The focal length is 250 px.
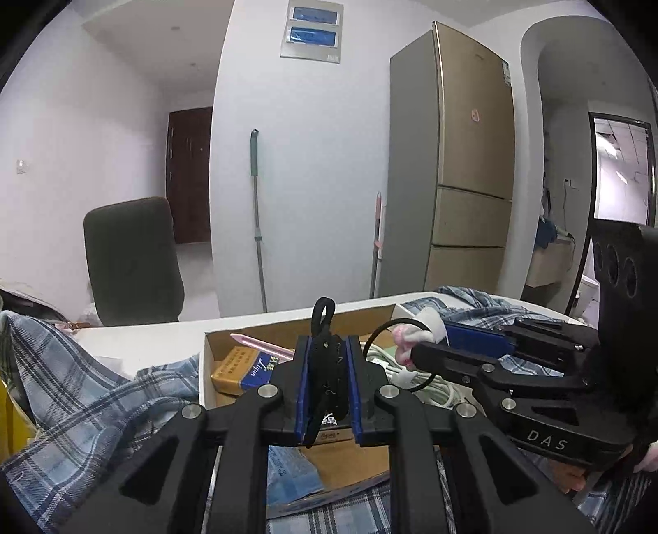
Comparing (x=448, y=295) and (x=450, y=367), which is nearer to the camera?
(x=450, y=367)

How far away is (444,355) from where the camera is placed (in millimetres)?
125

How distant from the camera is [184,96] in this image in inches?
104.22

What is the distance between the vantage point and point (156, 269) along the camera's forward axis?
768 millimetres

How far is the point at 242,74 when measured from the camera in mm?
922

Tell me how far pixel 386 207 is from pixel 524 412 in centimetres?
139.7

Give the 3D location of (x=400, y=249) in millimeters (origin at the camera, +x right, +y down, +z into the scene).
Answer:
(370, -143, 1260)

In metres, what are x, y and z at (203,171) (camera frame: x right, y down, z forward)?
(-1.870, -1.581, 3.218)

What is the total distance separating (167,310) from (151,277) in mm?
184

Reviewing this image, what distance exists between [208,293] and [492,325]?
7.636ft

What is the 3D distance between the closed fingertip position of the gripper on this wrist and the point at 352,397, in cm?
5.0

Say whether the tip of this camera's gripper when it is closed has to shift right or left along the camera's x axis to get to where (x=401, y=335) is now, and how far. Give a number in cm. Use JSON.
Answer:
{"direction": "right", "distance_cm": 4.6}

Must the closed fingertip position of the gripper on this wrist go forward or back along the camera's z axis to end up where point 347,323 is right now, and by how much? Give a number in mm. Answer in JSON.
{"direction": "forward", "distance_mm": 170}

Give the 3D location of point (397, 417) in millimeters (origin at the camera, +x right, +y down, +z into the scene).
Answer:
(21, 43, 67)

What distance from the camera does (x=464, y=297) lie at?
0.445 metres

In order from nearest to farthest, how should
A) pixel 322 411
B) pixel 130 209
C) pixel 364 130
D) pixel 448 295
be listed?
pixel 322 411 → pixel 448 295 → pixel 130 209 → pixel 364 130

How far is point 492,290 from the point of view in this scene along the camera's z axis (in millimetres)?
1168

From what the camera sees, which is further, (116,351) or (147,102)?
(147,102)

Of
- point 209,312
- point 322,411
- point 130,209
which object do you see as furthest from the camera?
point 209,312

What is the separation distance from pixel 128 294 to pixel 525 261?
2140 mm

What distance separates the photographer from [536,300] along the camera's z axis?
1538 mm

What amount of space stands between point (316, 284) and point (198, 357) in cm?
120.0

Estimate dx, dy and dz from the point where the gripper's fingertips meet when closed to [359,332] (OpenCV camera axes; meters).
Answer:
(0.039, 0.035, 0.182)

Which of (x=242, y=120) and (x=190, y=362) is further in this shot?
(x=242, y=120)

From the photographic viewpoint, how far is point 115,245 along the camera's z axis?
2.017 feet

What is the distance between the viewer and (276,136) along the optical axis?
3.623ft

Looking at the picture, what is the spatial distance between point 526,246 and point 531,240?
0.069 m
